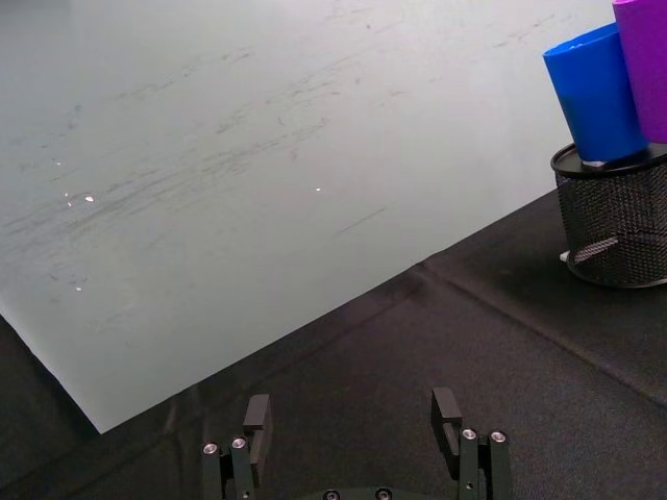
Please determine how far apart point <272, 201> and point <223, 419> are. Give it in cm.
They're about 40.6 centimeters apart.

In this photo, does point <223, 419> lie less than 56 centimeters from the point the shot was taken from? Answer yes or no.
Yes

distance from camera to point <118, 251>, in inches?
Around 25.1 inches.

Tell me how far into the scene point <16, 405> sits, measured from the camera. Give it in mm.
Approximately 557 millimeters.

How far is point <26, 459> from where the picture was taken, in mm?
552 millimeters.

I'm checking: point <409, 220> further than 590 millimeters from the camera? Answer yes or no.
Yes

